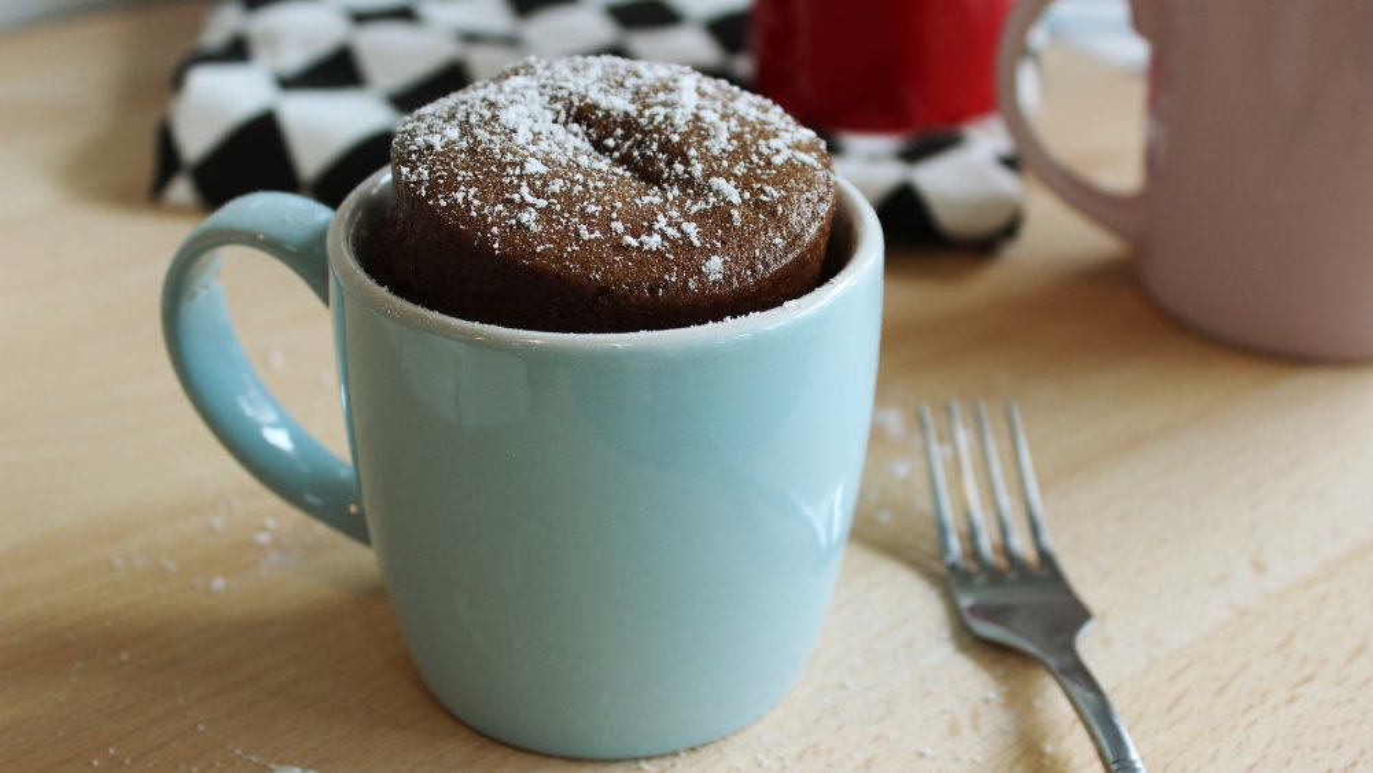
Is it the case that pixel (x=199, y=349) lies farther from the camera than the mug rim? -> Yep.
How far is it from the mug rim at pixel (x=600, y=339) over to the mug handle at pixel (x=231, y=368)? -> 3.5 inches.
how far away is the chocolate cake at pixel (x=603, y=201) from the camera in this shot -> 12.4 inches.
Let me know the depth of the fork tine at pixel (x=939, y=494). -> 15.7 inches.
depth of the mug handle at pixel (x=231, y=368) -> 14.3 inches.
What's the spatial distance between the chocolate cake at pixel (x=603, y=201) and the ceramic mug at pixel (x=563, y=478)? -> 1.6 inches.
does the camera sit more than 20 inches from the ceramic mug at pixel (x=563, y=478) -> Nope.
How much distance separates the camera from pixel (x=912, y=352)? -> 18.3 inches.
